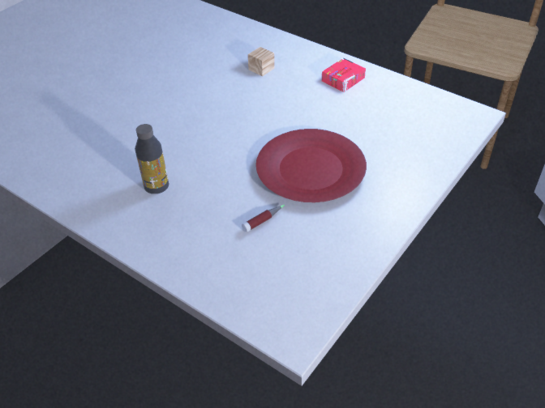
[request] How far is the plate at column 311, row 165 from where the picture was taken? Tell me briefly.
[reply] The range from the camera to the plate at column 311, row 165 is 4.2 feet.
[request] How far is the cube at column 261, row 61 from where the picture was taken? Tell me briefly.
[reply] The range from the camera to the cube at column 261, row 61 is 4.9 feet.
[request] How far is the box at column 343, row 74 from where the picture was taken? Tell me briefly.
[reply] The range from the camera to the box at column 343, row 74 is 4.8 feet.
[request] How far is the spot at pixel column 5, row 182 from where the picture was taken? Tell me briefly.
[reply] The range from the camera to the spot at pixel column 5, row 182 is 4.2 feet.
